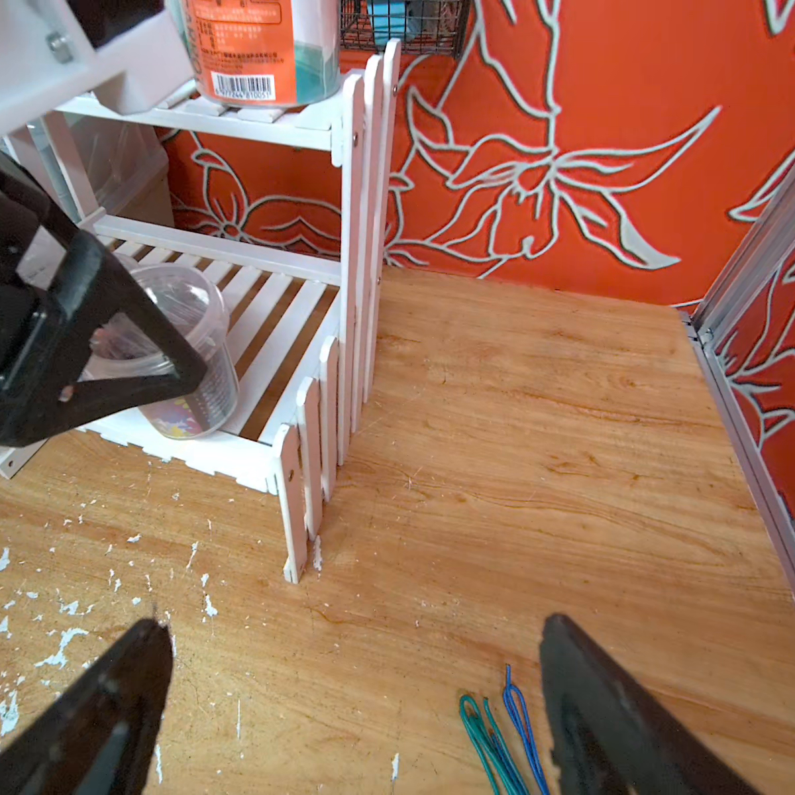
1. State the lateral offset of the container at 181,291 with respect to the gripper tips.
left: 8.8 centimeters
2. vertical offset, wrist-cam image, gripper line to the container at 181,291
up: 2.7 centimeters
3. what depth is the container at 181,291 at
about 22.7 centimeters
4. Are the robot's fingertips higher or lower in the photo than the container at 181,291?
lower
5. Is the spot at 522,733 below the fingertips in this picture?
yes
